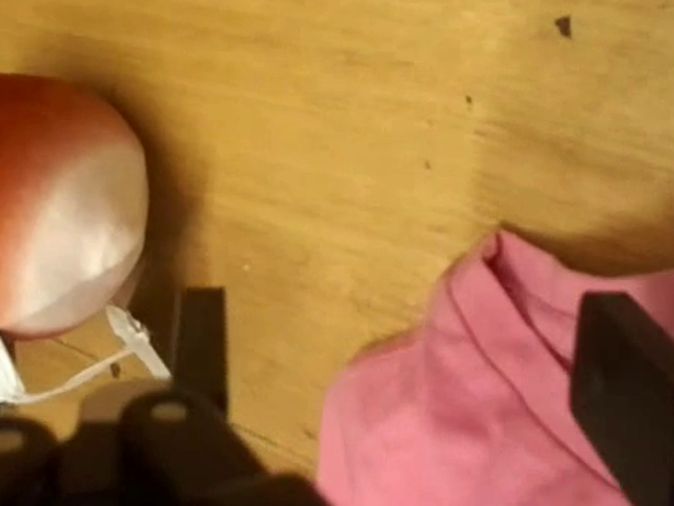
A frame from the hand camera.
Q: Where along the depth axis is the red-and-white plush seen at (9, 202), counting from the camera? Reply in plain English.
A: I'd estimate 25.5 cm.
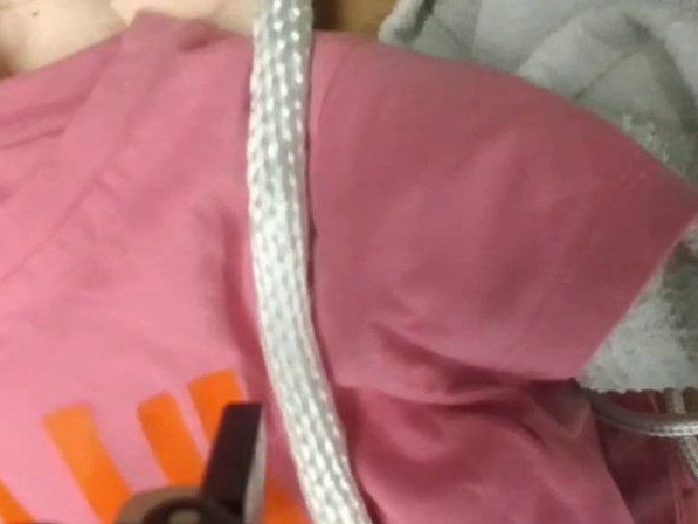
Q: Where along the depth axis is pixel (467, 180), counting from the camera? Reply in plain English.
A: I'd estimate 17.9 cm.
